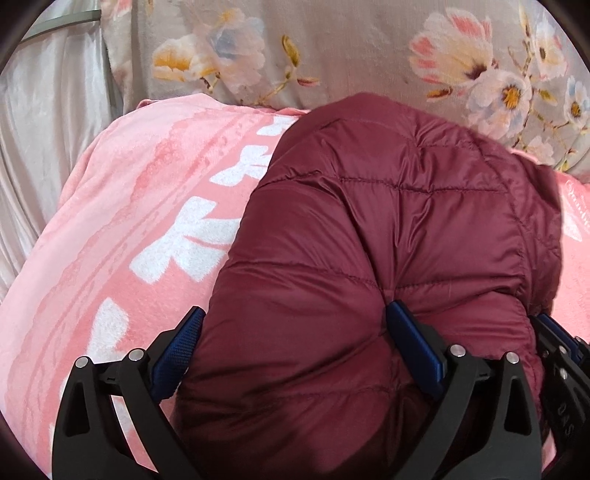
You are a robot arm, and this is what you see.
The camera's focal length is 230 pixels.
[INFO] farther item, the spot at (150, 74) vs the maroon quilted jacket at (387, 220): the spot at (150, 74)
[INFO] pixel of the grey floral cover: (331, 47)
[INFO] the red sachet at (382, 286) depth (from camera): not visible
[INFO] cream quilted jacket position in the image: no cream quilted jacket in view
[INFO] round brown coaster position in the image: not found
